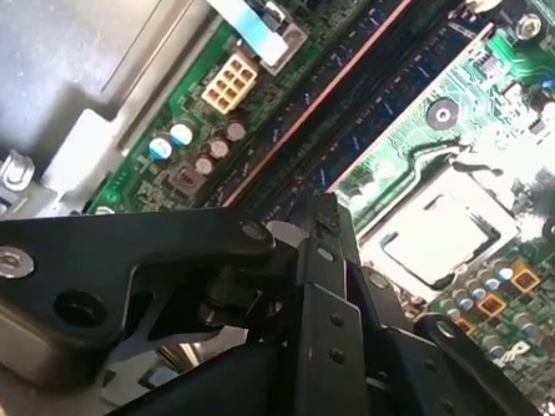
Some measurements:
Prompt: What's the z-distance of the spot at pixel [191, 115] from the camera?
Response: In camera coordinates, the spot at pixel [191, 115] has a depth of 185 mm.

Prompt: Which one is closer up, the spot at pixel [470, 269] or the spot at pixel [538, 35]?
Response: Of the spot at pixel [470, 269] and the spot at pixel [538, 35], the camera is closer to the spot at pixel [538, 35].

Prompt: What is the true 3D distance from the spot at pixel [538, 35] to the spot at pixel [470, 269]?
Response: The distance separating the spot at pixel [538, 35] and the spot at pixel [470, 269] is roughly 96 mm.

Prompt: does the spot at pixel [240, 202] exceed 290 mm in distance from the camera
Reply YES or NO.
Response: NO

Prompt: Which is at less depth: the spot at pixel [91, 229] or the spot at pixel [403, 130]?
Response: Of the spot at pixel [91, 229] and the spot at pixel [403, 130], nearest the camera position is the spot at pixel [91, 229].

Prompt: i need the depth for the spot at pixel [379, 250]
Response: The depth of the spot at pixel [379, 250] is 208 mm.

